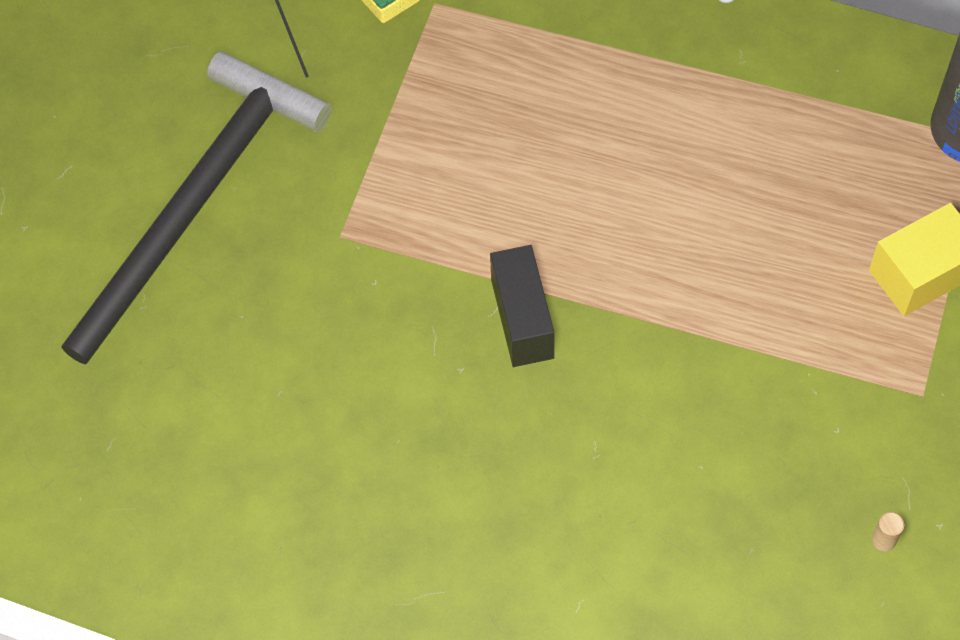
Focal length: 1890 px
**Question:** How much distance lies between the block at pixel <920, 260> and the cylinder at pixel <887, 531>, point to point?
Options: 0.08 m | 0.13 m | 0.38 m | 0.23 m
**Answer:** 0.23 m

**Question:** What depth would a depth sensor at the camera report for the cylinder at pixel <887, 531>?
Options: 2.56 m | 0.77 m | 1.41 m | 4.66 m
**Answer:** 1.41 m

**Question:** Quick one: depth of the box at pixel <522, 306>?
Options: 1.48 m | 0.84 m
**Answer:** 1.48 m

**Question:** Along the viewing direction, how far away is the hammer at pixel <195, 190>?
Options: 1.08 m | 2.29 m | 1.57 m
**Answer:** 1.57 m

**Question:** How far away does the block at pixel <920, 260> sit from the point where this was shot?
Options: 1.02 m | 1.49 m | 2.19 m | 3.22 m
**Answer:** 1.49 m

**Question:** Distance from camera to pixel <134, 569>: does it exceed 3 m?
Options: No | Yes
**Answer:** No

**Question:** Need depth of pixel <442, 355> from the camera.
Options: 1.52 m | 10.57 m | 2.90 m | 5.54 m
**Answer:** 1.52 m

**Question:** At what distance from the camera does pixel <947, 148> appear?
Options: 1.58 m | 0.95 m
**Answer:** 1.58 m

